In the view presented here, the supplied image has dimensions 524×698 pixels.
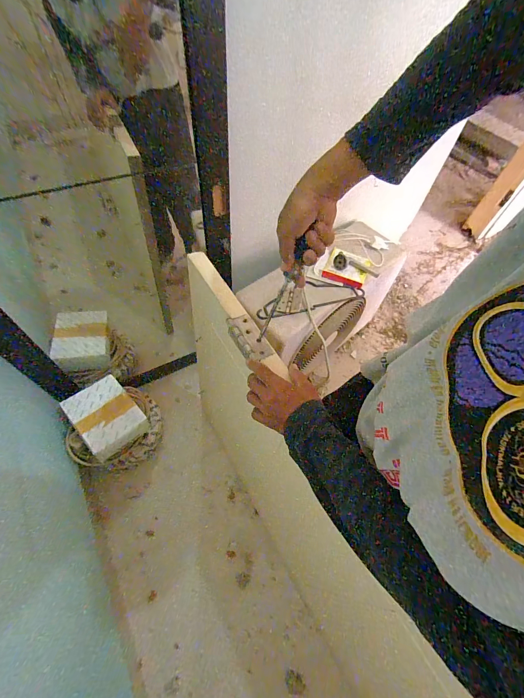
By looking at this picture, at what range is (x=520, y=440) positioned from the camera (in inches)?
7.86

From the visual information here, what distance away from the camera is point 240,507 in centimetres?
115.8

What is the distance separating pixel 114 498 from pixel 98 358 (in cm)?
50.9

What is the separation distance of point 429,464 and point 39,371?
1186 millimetres

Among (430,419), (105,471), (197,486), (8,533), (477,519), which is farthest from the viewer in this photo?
(197,486)

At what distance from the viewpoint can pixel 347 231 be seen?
1.115 meters

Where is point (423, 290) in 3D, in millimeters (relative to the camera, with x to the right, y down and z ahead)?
(892, -326, 1699)

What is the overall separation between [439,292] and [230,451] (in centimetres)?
140.3

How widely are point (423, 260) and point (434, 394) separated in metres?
1.811

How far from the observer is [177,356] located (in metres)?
1.456

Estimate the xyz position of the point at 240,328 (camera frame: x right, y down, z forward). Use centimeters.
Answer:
(-3.9, -3.8, 56.4)

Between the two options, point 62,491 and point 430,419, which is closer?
point 430,419

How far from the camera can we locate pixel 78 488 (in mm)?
999

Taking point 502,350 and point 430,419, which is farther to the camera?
point 430,419

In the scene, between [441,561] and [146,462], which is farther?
[146,462]

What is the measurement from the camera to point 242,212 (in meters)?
0.845

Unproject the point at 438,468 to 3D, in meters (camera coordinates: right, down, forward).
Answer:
(0.150, 0.102, 0.261)

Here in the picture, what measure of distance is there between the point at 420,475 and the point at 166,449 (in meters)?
1.066

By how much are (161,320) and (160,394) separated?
36.4 cm

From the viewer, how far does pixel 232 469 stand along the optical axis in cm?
121.7

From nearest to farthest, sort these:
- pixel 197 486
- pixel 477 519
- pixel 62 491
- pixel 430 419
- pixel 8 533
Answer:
pixel 477 519 < pixel 430 419 < pixel 8 533 < pixel 62 491 < pixel 197 486

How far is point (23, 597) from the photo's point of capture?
76.7 centimetres

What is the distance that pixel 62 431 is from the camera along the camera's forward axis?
103.5cm
